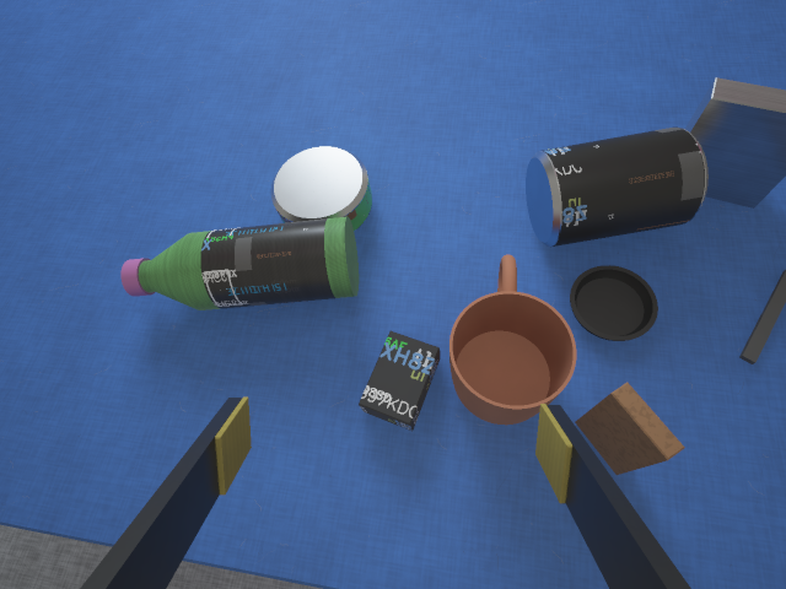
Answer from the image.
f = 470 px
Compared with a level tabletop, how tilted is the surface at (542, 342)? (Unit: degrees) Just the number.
85
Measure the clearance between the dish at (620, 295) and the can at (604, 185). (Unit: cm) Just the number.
2.1
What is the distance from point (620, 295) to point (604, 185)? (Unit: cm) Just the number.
8.8
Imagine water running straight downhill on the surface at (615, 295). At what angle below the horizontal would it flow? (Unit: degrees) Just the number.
0
